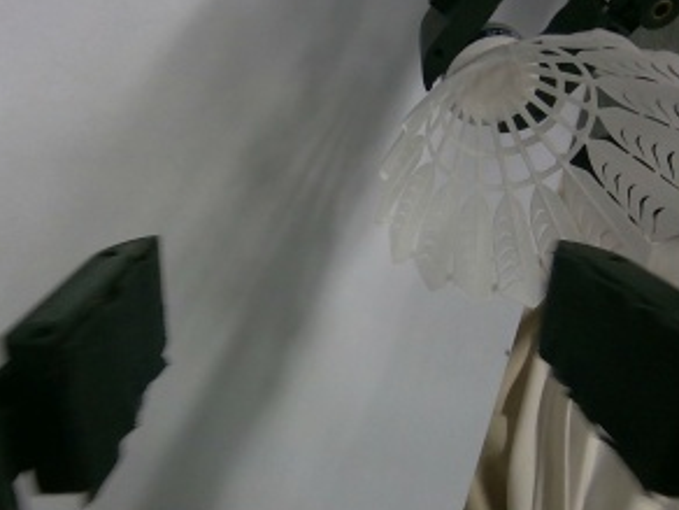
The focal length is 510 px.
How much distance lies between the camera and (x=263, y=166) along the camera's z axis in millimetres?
214

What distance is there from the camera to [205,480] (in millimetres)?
173

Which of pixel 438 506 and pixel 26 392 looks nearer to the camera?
pixel 26 392

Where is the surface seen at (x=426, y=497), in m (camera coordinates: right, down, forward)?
(0.033, 0.094, 0.198)

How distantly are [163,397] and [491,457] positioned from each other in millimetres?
175

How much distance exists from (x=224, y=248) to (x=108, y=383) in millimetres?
128

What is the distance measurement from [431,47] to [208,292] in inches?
4.58

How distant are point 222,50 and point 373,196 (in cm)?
9.5

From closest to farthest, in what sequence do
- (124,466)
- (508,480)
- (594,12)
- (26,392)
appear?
1. (26,392)
2. (594,12)
3. (124,466)
4. (508,480)

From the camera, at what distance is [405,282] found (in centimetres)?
22.0

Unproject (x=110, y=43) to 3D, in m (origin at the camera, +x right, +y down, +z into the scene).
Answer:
(-0.097, -0.090, 0.207)

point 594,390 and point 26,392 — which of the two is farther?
point 594,390

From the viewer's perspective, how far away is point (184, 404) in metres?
0.178

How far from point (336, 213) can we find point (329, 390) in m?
0.074

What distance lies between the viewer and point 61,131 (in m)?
0.190

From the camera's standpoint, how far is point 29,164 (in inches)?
7.19

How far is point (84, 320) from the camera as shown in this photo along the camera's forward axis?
67mm

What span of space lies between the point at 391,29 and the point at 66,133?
16.4cm

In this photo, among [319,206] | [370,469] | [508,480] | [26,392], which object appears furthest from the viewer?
[508,480]

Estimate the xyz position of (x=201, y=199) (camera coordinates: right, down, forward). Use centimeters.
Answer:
(-5.6, -2.3, 20.1)

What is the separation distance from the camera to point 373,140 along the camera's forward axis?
0.773 feet

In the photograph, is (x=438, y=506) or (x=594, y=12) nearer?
(x=594, y=12)

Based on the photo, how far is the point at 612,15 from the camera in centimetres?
14.1
